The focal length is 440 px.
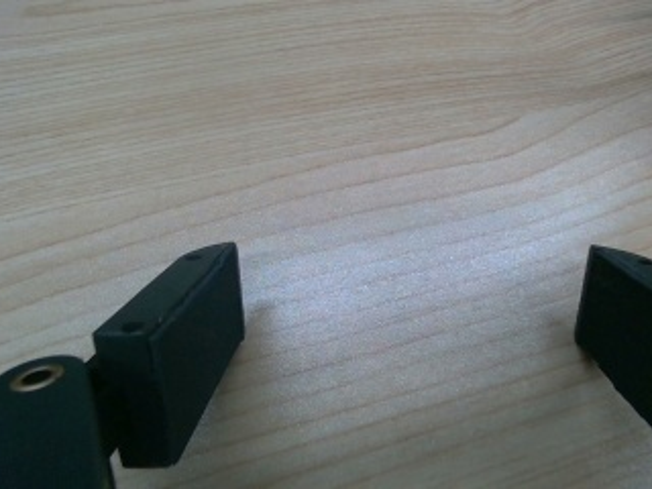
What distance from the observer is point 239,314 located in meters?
0.098

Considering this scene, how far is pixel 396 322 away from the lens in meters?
0.104

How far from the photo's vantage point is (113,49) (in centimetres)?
15.8

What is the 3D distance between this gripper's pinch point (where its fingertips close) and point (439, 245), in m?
0.012

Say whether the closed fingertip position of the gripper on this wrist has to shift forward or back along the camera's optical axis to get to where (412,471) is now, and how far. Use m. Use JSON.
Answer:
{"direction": "back", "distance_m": 0.023}

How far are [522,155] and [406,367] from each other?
71 millimetres

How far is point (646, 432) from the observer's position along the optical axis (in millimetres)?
87

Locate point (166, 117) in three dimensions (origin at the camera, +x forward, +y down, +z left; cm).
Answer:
(14.1, -3.9, 4.9)

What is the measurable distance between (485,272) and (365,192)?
0.039m

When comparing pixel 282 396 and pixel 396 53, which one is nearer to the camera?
pixel 282 396

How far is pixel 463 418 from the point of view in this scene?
9.2 centimetres

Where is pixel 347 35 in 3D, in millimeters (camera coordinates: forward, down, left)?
(154, -73, -8)

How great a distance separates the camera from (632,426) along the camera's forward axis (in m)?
0.088

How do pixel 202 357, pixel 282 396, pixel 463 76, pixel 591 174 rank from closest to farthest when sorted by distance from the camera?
pixel 202 357 → pixel 282 396 → pixel 591 174 → pixel 463 76

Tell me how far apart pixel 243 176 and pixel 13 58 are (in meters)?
0.098

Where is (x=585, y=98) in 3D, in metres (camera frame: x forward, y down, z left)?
(0.132, -0.046, -0.082)

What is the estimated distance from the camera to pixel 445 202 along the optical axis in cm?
11.8

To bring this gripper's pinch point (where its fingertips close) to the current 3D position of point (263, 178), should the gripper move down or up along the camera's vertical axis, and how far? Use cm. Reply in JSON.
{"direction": "up", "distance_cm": 2.6}

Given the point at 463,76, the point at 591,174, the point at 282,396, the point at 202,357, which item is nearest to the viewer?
the point at 202,357

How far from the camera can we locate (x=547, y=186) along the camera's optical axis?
11.8 centimetres

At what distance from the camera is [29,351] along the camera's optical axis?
4.26 inches

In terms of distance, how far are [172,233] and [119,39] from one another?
0.085 m

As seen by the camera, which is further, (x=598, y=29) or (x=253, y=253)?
(x=598, y=29)

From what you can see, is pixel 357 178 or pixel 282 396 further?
pixel 357 178

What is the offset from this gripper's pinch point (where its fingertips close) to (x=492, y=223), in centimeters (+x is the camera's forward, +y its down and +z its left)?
(0.2, -1.3, -2.4)

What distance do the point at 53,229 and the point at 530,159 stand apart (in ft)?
0.436

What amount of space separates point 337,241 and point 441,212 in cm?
2.9
